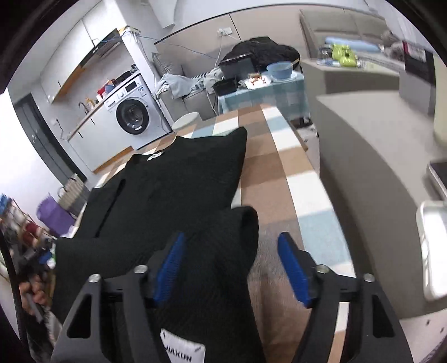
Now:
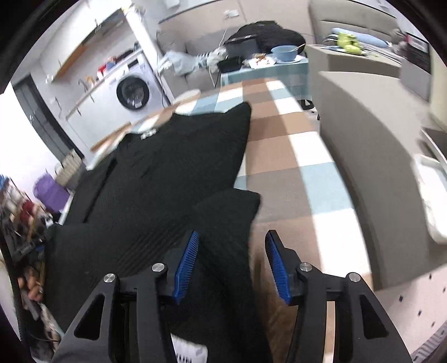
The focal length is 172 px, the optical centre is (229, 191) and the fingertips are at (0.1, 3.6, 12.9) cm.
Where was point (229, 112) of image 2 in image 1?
[227, 136]
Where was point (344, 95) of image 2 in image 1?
[341, 123]
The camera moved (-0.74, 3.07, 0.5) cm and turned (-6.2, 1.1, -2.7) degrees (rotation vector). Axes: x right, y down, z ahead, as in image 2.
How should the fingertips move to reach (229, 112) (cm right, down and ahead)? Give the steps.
Same point in image 1: (227, 136)
Lens distortion: too large to triangulate
Depth: about 29.7 cm
Right of the camera: about 0.0 cm
Down from the camera: about -14.8 cm
Offset = (right, down, depth) - fingertips = (0.0, -14.8, 29.7) - (0.1, 3.6, 12.9) = (-0.1, -18.4, 16.8) cm
Between the fingers? no
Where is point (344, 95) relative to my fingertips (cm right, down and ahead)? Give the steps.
Same point in image 1: (341, 123)
Lens distortion: too large to triangulate
Depth: about 18.8 cm
Right of the camera: about 17.6 cm
Down from the camera: about -14.7 cm
Offset = (right, down, depth) - fingertips = (17.6, -14.7, 18.8) - (0.1, 3.6, 12.9) = (17.5, -18.3, 5.9) cm
Between the fingers? no
